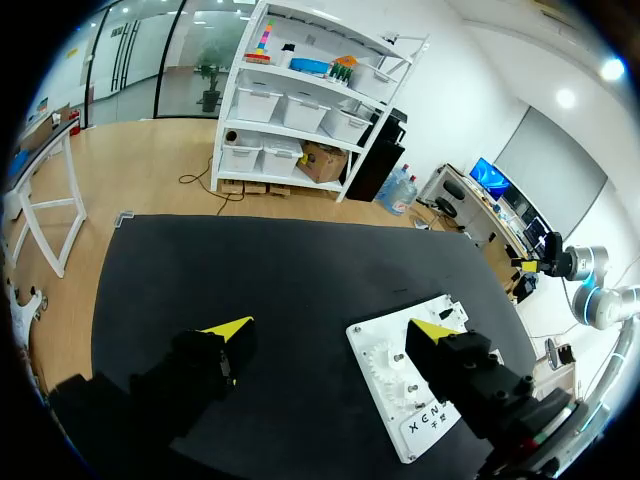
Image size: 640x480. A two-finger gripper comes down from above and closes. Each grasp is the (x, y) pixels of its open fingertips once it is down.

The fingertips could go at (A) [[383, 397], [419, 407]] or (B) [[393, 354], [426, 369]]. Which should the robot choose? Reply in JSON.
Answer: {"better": "A", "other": "finger_hits_object"}

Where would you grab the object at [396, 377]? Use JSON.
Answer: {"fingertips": [[385, 395], [418, 392]]}

